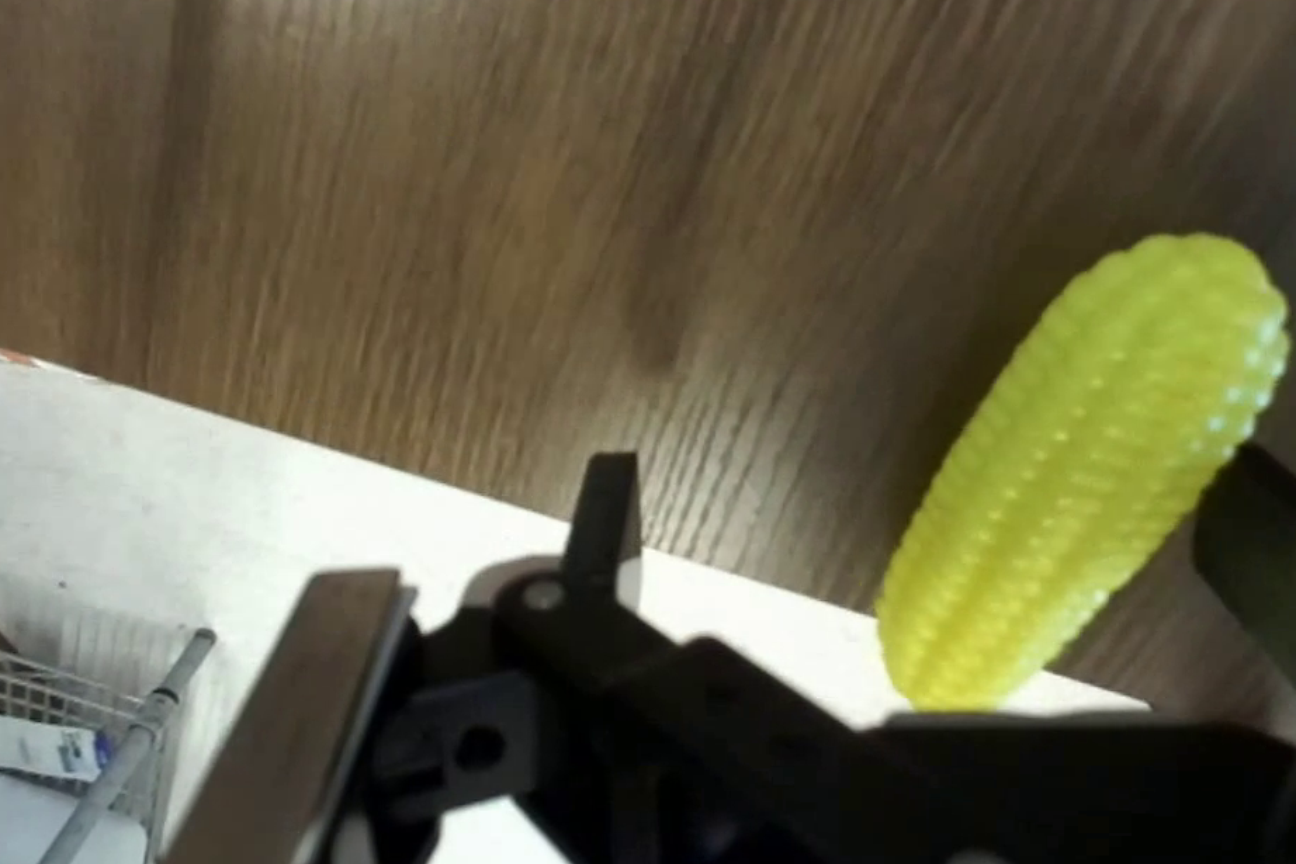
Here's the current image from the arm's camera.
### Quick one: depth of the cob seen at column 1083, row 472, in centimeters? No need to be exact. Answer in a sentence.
The cob seen at column 1083, row 472 sits 15 cm from the camera.

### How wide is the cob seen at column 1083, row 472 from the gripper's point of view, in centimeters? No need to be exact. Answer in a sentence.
From the image, the width of the cob seen at column 1083, row 472 is estimated at 3 cm.

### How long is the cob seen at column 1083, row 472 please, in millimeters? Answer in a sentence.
The estimate for the length of the cob seen at column 1083, row 472 is 87 mm.

